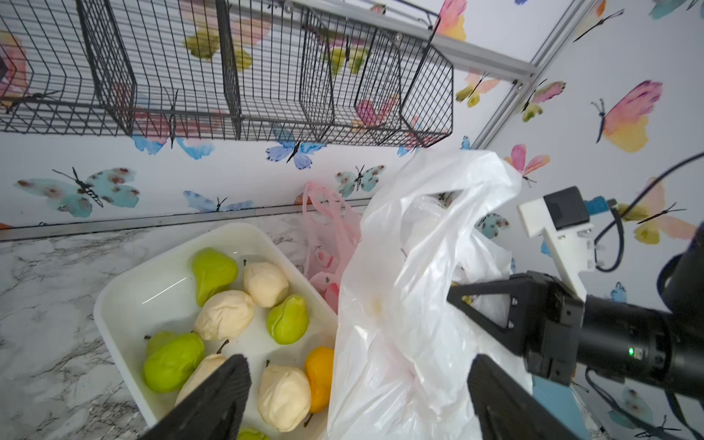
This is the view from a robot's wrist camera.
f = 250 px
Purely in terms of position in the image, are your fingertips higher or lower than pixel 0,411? higher
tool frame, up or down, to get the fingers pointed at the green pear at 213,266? down
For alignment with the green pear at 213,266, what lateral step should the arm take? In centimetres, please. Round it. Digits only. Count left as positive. +24
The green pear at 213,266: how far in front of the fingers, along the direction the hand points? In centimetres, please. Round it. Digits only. 28
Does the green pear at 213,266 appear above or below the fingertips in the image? above
